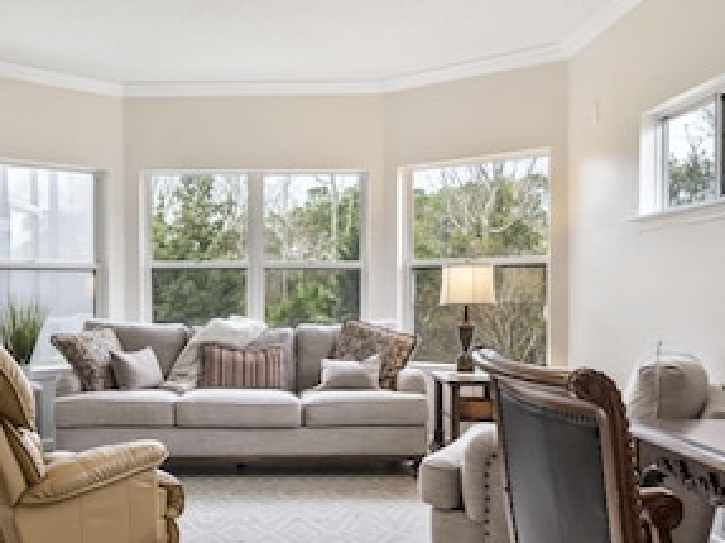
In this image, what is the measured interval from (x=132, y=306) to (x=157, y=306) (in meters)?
0.21

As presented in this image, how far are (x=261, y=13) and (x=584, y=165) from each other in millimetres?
2233

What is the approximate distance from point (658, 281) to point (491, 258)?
1587 millimetres

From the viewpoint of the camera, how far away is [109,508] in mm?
2465

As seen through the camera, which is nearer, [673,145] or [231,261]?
[673,145]

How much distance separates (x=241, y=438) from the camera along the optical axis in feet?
15.2

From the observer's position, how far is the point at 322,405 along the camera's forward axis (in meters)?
4.70

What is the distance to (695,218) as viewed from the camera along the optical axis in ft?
12.2

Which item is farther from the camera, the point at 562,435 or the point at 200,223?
the point at 200,223

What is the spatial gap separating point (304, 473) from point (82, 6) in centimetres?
311

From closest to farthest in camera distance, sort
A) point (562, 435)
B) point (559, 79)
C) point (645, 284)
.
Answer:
1. point (562, 435)
2. point (645, 284)
3. point (559, 79)

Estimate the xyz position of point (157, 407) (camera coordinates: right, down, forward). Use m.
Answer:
(-1.31, 0.87, 4.58)

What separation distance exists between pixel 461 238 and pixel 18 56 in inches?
134

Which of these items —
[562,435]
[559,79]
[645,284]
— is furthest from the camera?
[559,79]

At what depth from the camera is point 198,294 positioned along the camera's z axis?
19.1 ft

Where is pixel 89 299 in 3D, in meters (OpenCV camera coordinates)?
(-2.15, 0.22, 5.61)

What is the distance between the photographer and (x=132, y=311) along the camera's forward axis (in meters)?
5.70

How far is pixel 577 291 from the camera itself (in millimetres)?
5087

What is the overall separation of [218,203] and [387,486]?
8.62 feet

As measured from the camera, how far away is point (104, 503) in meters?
2.45

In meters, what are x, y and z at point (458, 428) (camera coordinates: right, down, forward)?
(0.58, 1.00, 4.84)

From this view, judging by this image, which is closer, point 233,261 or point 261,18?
point 261,18

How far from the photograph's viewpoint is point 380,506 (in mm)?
4047
